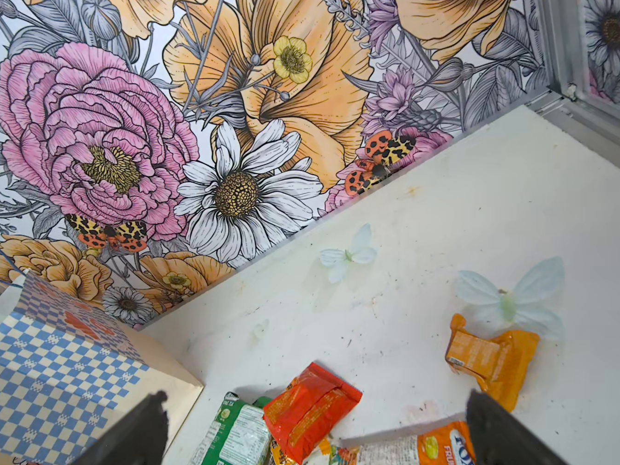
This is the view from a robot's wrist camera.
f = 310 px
Q: To make the red sachet at (307,401)'s bounding box enclose the small orange sachet at (490,364) as well, do you extend it on the left or right side?
A: right
Q: Which side of the small orange sachet at (490,364) do I nudge, left or right, so it ends up closer to the middle of the image?
A: right
